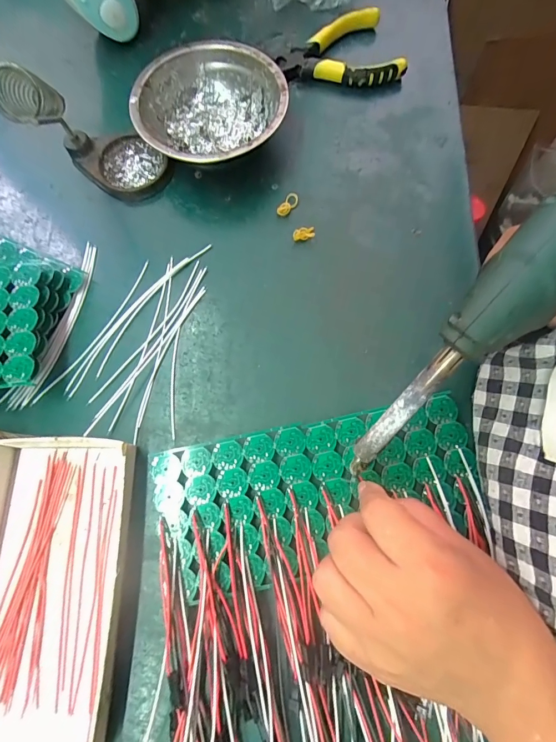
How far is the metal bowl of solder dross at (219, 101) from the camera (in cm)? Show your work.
Edges: (128, 101), (288, 101)
Real size ≈ 13.9 cm
Apparent size = 288 - 128 = 160 px
Focal length ≈ 360 px
Depth = focal length * real size / apparent size = 360 * 13.9 / 160 = 31.3 cm
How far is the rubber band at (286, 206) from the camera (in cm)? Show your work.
Edges: (297, 194), (278, 216)
Real size ≈ 2.5 cm
Apparent size = sqrt((297 - 278)^2 + (216 - 194)^2) = 29 px
Depth = focal length * real size / apparent size = 360 * 2.5 / 29 = 31.0 cm
